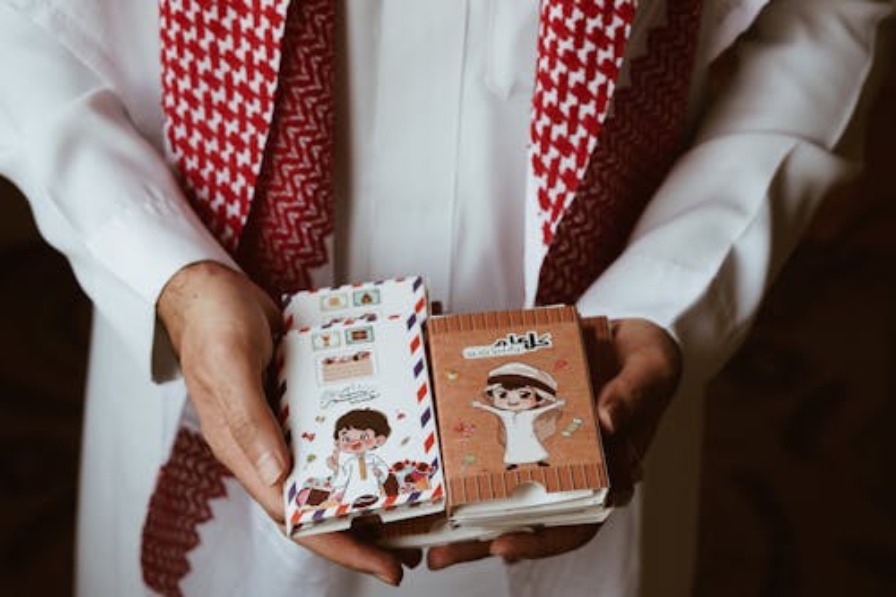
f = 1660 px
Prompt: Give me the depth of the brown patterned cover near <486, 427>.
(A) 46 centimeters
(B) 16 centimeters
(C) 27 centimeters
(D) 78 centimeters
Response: D

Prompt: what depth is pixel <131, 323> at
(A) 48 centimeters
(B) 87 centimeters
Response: B

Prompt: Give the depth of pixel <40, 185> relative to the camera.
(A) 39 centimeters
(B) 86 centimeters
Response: B

